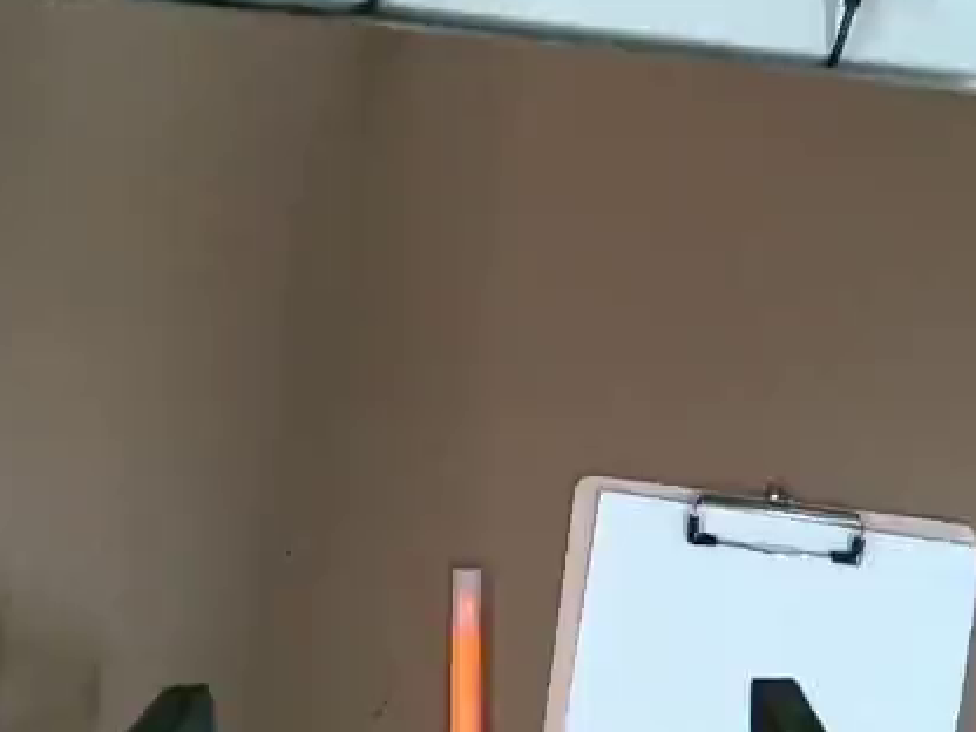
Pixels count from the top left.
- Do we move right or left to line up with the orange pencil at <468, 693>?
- Left
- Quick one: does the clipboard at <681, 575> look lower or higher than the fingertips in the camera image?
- Higher
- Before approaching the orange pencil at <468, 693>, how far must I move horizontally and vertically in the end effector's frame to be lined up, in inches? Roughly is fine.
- Left: 1 inch and down: 6 inches
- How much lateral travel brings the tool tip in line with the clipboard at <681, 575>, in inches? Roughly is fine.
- Right: 3 inches
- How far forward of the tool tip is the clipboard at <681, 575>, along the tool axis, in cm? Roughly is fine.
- 34 centimeters
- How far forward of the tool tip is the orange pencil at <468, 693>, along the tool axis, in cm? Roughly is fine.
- 33 centimeters
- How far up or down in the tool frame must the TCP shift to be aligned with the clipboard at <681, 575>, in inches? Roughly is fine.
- Down: 4 inches
